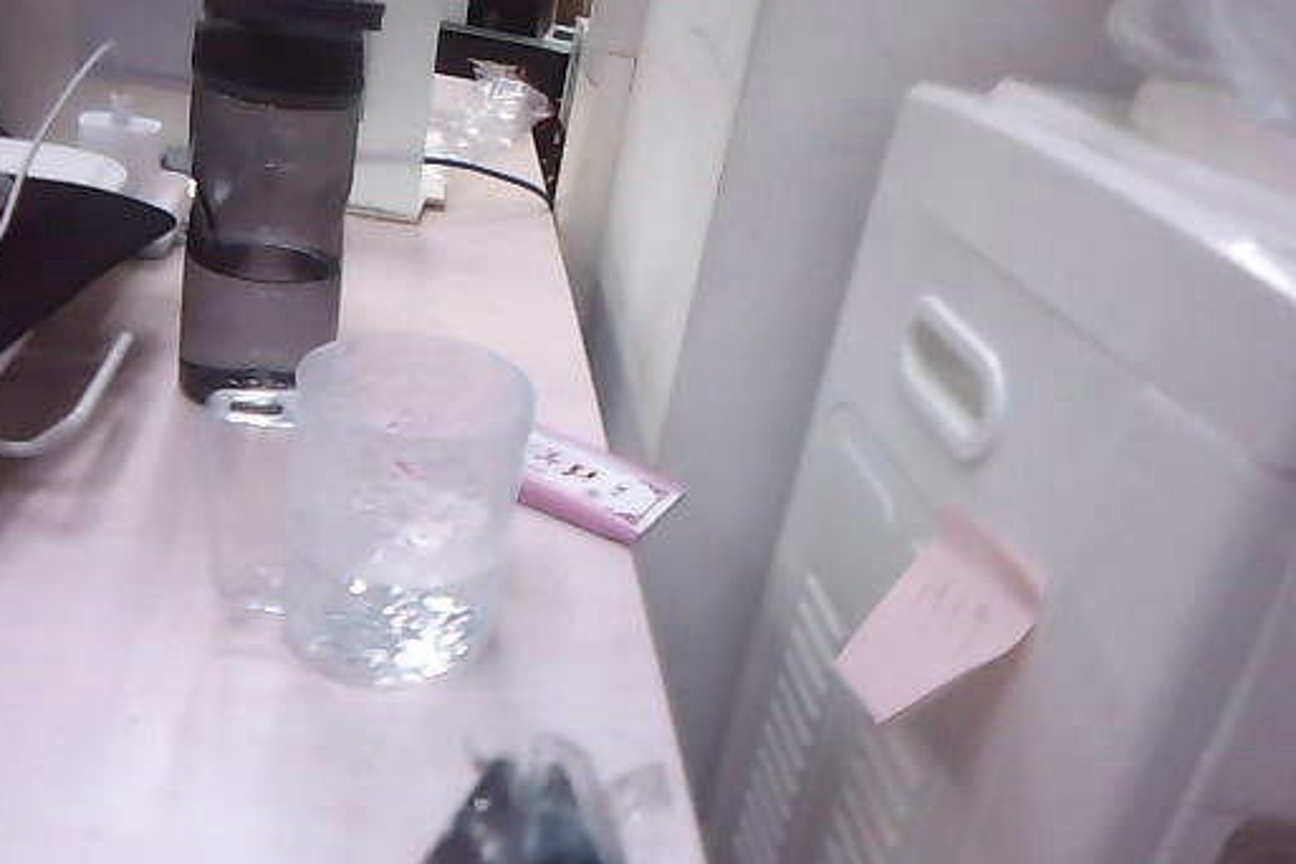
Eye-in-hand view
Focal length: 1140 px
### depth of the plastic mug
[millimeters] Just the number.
370

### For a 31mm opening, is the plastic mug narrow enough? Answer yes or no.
No

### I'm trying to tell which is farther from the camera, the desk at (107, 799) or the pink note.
pink note

